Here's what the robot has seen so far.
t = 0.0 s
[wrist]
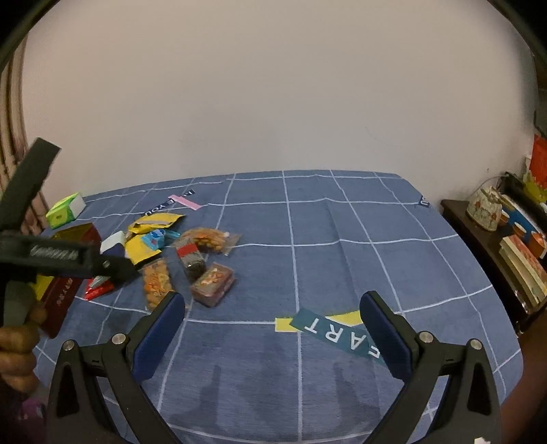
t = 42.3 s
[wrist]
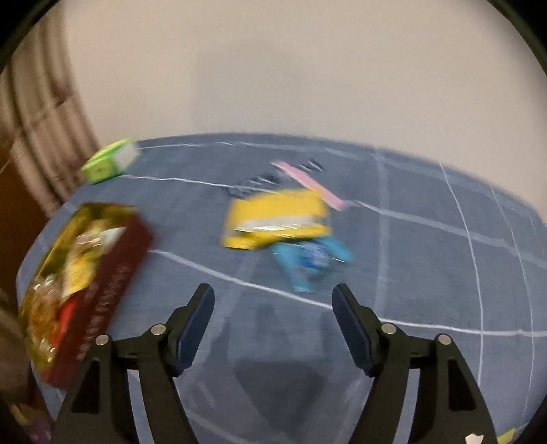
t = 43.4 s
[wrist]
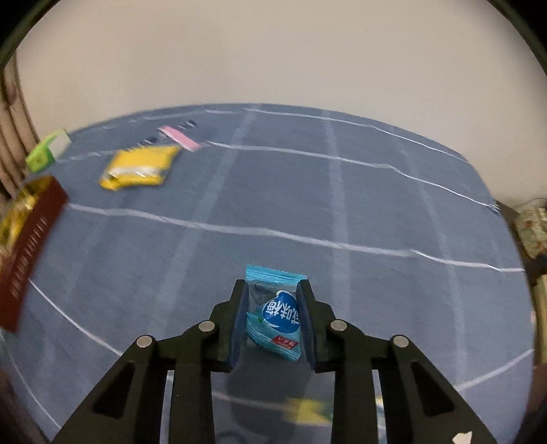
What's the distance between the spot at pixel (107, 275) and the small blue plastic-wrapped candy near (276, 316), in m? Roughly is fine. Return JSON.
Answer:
{"answer_m": 0.16}
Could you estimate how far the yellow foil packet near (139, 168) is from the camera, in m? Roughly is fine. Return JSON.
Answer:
{"answer_m": 0.20}
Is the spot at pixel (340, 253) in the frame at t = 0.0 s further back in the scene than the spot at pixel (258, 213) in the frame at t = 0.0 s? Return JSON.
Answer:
{"answer": false}
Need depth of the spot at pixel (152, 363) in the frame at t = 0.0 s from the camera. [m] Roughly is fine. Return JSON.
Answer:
{"answer_m": 0.06}
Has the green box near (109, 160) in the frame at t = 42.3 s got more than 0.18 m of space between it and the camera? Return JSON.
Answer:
{"answer": true}
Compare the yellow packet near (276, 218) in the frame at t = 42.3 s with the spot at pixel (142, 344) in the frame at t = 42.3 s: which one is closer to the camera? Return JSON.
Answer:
{"answer": "spot at pixel (142, 344) in the frame at t = 42.3 s"}
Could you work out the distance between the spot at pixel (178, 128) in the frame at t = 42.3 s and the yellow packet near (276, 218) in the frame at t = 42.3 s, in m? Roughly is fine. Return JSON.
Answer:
{"answer_m": 0.44}
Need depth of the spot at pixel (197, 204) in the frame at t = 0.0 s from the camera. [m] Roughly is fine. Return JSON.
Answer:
{"answer_m": 0.43}
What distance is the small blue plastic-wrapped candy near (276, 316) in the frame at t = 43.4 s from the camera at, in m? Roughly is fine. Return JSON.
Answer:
{"answer_m": 0.11}
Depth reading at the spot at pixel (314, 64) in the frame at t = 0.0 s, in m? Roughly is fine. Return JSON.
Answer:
{"answer_m": 0.38}
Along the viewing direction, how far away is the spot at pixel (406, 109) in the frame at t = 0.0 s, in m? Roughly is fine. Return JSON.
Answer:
{"answer_m": 0.41}
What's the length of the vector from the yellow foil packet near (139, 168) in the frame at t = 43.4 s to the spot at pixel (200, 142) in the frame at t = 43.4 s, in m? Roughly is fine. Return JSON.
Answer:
{"answer_m": 0.10}
